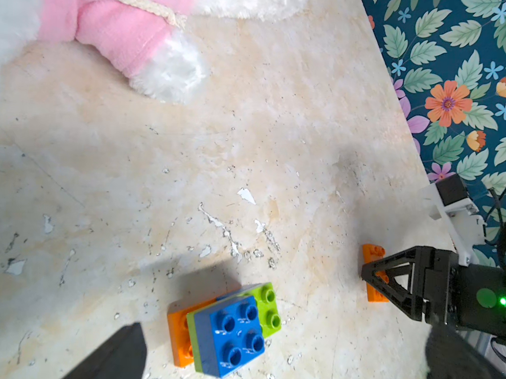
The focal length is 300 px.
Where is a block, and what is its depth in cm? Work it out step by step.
Pixel: (226, 332)
Edges: (192, 344), (261, 330)
Size in pixels = √((261 − 192)² + (344 − 330)²) = 70 px
Actual size ≈ 4.1 cm
Depth = focal length × actual size / size in pixels = 300 × 4.1 / 70 = 17.6 cm
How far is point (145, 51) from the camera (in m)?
0.20
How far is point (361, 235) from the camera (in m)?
0.39
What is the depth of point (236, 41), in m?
0.34
